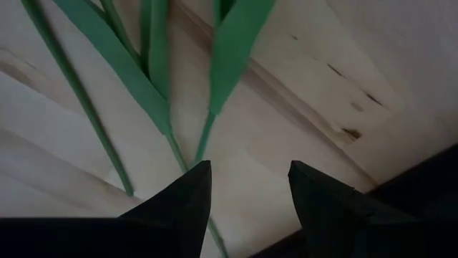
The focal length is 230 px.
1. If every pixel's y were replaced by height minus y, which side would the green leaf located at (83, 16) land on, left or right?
left
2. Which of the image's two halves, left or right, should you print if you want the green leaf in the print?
left
